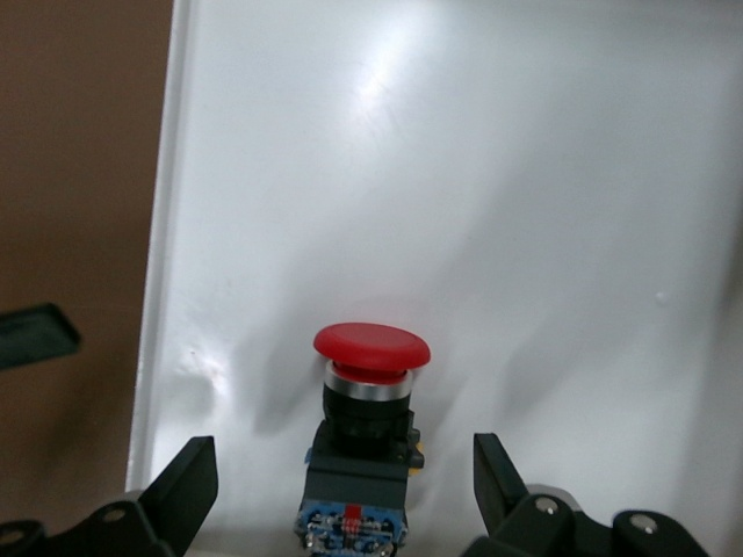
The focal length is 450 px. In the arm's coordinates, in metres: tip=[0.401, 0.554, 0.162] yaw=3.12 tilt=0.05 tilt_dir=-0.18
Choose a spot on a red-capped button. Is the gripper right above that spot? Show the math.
Red-capped button: pixel (373, 353)
Going straight down, the gripper lands at: (352, 405)
Error right in the picture ~ 0.010 m
Error up in the picture ~ 0.022 m
Picture right, in the arm's axes = (cos(yaw), sin(yaw)) = (cos(3.12), sin(3.12)) = (-1.000, 0.022)
Picture up, in the arm's axes = (-sin(yaw), cos(yaw)) = (-0.022, -1.000)
Move = error right * picture right + error up * picture up = 0.010 * (-1.000, 0.022) + 0.022 * (-0.022, -1.000) = (-0.010, -0.022) m
New position = tip + move = (0.401, 0.554) + (-0.010, -0.022) = (0.391, 0.532) m
Length of the move = sqrt((-0.010)**2 + (-0.022)**2) = 0.024 m
Lined up (within 0.02 m)? 0.024 >= 0.02, so no
